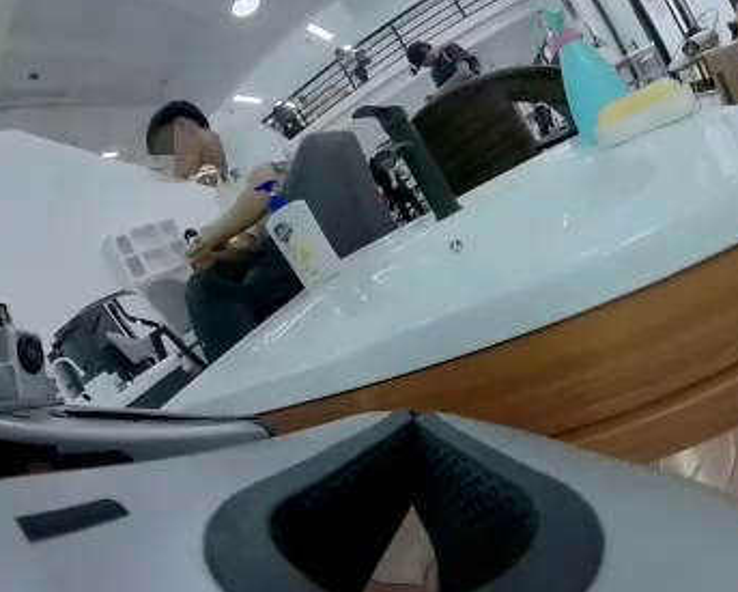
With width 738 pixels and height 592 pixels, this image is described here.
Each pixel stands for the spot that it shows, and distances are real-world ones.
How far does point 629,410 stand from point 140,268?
14.588 ft

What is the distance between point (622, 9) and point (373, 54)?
4.384 m

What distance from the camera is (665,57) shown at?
6.989 feet

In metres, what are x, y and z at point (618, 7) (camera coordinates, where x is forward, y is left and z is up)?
(2.367, -3.037, 3.605)

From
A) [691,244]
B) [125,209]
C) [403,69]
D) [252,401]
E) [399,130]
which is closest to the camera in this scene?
[691,244]

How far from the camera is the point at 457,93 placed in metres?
0.565

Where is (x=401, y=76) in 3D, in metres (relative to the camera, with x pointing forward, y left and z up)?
(5.174, -0.495, 4.044)

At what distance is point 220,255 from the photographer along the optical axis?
898mm

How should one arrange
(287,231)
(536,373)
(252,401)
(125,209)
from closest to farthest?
(536,373), (252,401), (287,231), (125,209)

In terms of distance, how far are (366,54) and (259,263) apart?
20.473 feet

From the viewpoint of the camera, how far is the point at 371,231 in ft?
3.531

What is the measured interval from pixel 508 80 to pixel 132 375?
8.540 feet

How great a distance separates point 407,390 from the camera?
7.04 inches

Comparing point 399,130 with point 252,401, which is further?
point 399,130

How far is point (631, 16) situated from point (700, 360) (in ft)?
16.296

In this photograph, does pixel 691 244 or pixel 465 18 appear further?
pixel 465 18

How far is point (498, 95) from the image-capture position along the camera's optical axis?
0.541 m

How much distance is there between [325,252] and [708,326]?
1.688 feet

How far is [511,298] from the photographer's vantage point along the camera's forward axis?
13.5 centimetres

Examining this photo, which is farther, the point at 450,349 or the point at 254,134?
the point at 254,134

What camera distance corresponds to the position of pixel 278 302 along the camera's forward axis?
0.969 meters

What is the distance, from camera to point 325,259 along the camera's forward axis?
0.554 m

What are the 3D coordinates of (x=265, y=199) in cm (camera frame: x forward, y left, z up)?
(84.7, 28.3, 25.5)
